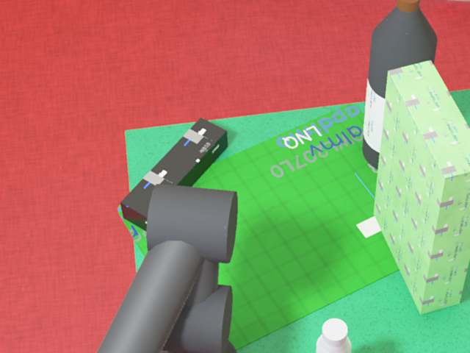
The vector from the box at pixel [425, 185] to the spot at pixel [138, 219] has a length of 0.44 m.
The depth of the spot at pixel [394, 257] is 1.51 m.
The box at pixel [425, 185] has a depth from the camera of 1.30 m.
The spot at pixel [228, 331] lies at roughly 1.32 m from the camera.
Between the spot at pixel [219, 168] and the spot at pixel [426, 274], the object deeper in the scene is the spot at pixel [219, 168].
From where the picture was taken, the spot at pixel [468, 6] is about 3.01 m away.
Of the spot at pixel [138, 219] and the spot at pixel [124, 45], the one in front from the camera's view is the spot at pixel [138, 219].
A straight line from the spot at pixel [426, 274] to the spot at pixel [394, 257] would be 0.13 m long.
